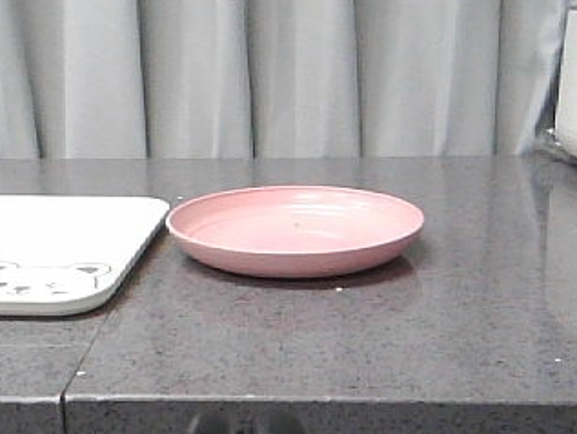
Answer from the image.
From where the picture was taken, the point at column 208, row 128 is about 1090 mm away.
From where the picture was taken, the point at column 536, row 35 is about 1061 mm away.
From where the picture was taken, the point at column 401, row 51 is about 1075 mm away.
From where the picture was taken, the point at column 474, row 433 is about 468 mm away.
From where the picture was taken, the point at column 88, row 72 is about 1061 mm away.
From where the picture was taken, the point at column 101, row 22 is about 1043 mm away.
In camera coordinates, the point at column 403, row 115 has a depth of 1090 mm.
